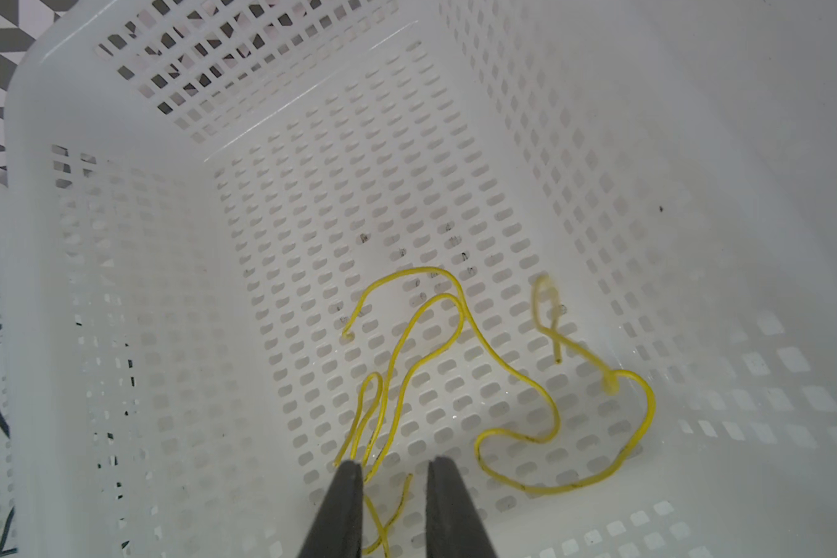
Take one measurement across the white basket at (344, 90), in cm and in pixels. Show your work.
Real size: about 29.3 cm
Edge pixels: (13, 233), (810, 233)
Apparent size = 810 - 13 = 797 px
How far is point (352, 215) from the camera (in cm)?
26.2
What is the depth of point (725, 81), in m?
0.215
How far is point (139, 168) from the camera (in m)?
0.265
